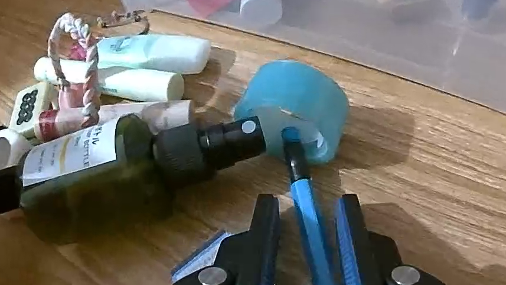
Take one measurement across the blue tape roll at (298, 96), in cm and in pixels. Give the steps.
True span ≈ 3.7 cm
Edge pixels: (243, 93), (343, 130)
Span in the image = √((343 - 243)² + (130 - 93)²) = 107 px
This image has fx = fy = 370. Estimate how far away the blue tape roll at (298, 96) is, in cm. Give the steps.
Distance from the camera = focal length × true span / span in the image = 370 × 3.7 / 107 = 12.8 cm
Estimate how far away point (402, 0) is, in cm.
12.8
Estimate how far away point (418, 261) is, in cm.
11.7
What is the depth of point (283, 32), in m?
0.177
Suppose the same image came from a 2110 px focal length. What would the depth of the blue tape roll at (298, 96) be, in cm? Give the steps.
Distance from the camera = focal length × true span / span in the image = 2110 × 3.7 / 107 = 73.0 cm
